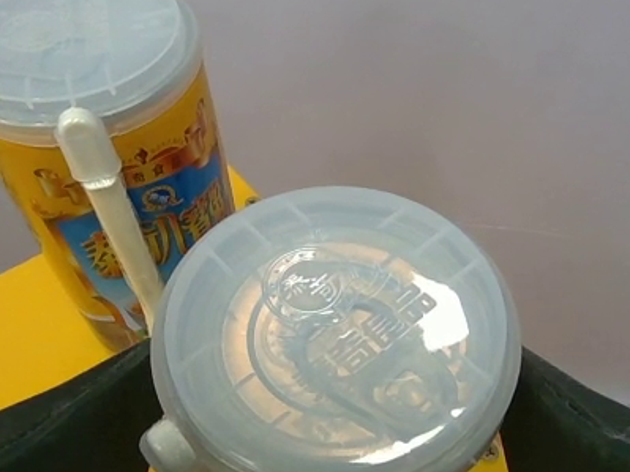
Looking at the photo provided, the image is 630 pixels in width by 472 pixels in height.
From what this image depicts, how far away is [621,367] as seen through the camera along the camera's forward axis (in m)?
0.56

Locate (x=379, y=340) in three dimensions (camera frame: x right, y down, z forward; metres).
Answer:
(0.011, 0.018, 0.102)

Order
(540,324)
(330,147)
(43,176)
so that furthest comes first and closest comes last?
(540,324) > (330,147) > (43,176)

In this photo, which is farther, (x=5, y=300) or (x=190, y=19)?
(x=5, y=300)

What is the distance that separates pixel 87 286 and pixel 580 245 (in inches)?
14.50

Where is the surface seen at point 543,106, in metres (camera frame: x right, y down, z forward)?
(0.139, -0.078, 0.368)

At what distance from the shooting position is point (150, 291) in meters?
0.20

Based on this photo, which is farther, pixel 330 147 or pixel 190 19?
pixel 330 147

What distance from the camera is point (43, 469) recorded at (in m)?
0.09

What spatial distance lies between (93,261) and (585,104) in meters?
0.30

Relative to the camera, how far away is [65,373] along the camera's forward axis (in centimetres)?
26.2

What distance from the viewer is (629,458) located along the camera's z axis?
2.93 inches

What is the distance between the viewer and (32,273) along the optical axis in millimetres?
295

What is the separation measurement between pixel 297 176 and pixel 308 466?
372 millimetres

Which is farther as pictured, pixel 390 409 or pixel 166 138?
pixel 166 138

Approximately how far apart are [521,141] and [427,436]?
1.090ft

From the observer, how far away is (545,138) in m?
0.39

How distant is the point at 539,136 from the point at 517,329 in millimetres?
309

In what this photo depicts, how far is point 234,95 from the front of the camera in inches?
16.05

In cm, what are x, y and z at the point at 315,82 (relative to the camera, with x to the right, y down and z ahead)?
(0.1, -9.5, 38.9)

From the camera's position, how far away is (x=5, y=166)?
0.17m

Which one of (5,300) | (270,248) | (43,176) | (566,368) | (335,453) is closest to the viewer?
(335,453)
